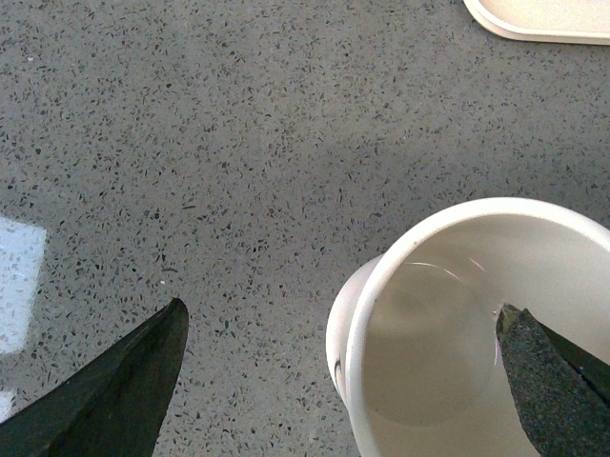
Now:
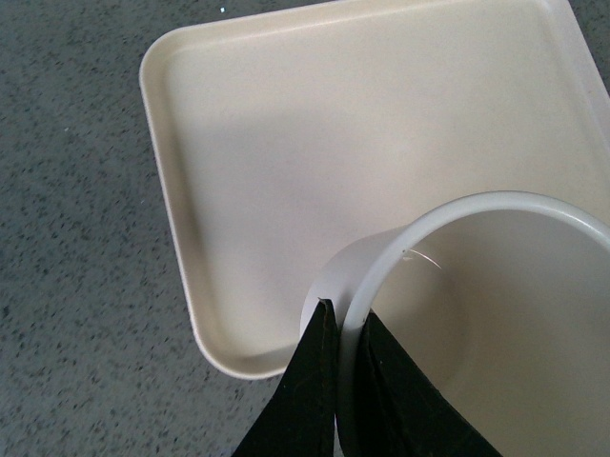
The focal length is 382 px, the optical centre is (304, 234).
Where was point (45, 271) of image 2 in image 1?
out of view
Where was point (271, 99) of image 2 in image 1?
out of view
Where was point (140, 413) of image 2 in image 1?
[392, 37]
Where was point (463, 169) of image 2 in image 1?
out of view
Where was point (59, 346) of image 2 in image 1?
out of view
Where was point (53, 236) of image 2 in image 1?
out of view
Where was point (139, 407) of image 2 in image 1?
[392, 31]
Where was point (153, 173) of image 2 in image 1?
out of view
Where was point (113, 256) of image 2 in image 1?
out of view
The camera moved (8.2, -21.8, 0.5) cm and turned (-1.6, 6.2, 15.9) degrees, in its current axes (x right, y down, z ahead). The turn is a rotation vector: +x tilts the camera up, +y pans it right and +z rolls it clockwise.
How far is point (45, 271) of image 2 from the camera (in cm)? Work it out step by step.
Same point in image 1: out of view, so can't triangulate
Estimated depth ≈ 21.4 cm
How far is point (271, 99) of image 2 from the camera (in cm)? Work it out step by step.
Same point in image 1: out of view, so can't triangulate
Estimated depth ≈ 24.9 cm
